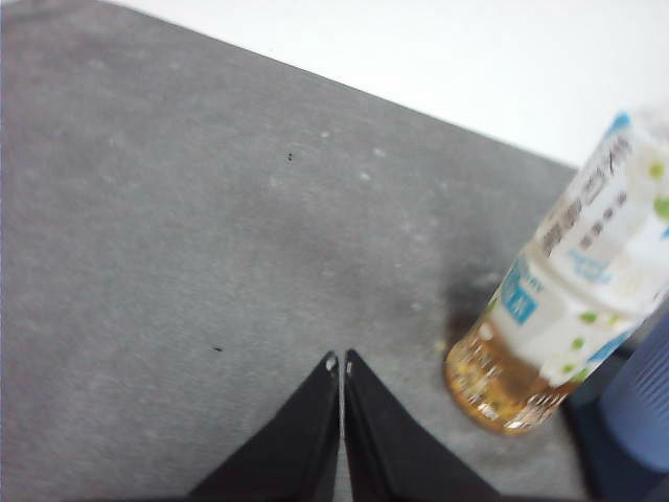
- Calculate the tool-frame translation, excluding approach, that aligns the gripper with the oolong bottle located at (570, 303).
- right: 0.103 meters, down: 0.027 meters
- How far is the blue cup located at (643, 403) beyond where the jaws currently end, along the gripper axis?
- about 0.124 meters
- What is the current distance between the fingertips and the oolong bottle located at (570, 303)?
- about 0.139 meters
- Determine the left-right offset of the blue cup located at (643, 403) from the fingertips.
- right: 0.174 meters
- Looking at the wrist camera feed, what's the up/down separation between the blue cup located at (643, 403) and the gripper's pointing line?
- down: 0.109 meters
